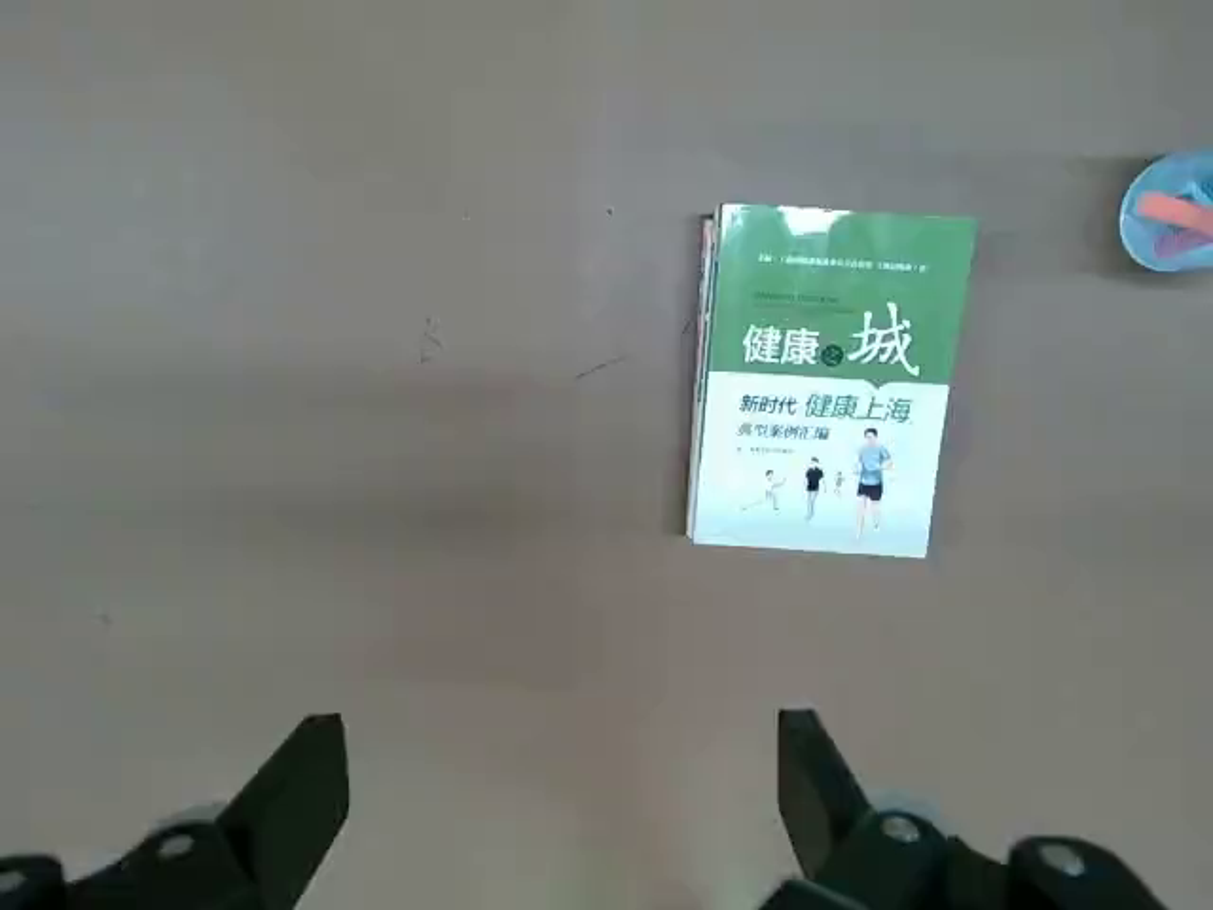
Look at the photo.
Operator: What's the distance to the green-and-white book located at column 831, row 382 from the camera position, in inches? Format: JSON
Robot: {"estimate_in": 20.3}
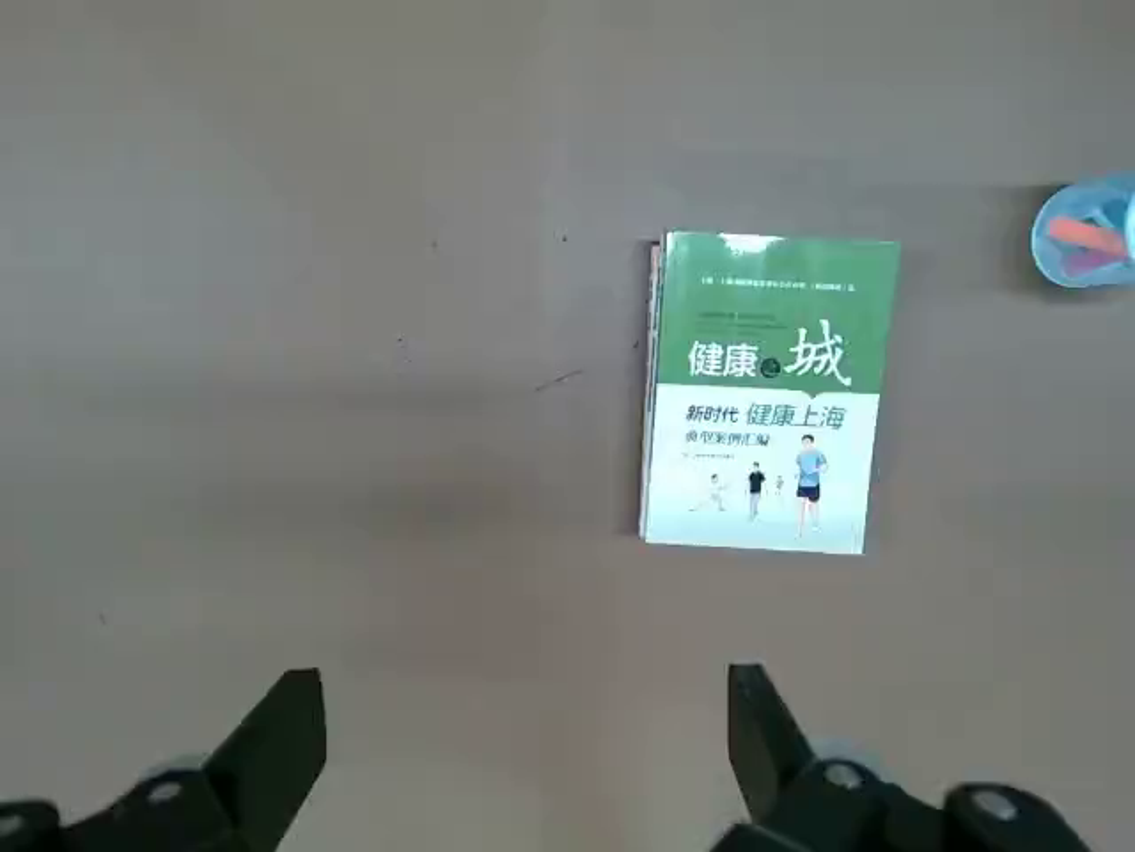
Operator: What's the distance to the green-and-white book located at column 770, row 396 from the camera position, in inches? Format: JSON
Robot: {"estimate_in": 20.6}
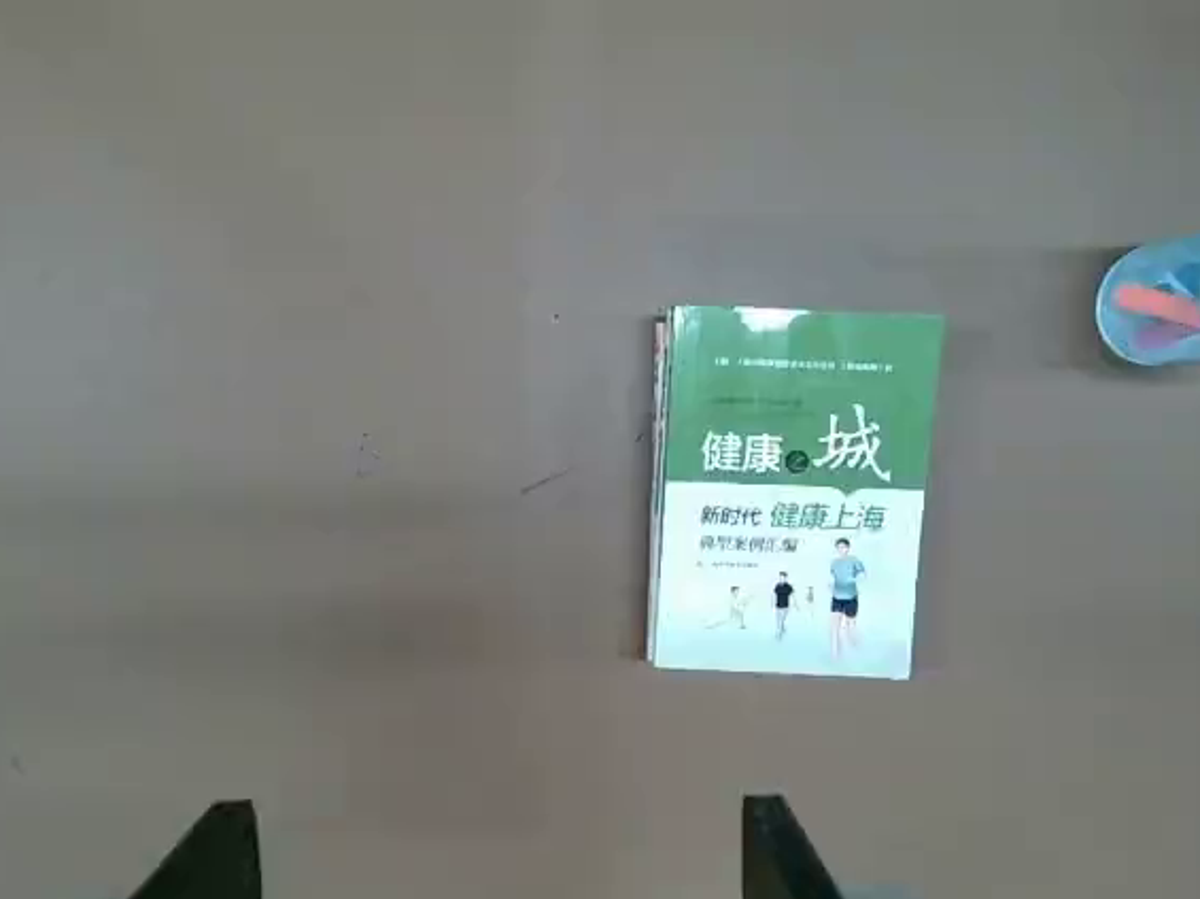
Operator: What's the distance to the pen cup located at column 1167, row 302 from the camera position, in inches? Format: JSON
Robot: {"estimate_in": 21.0}
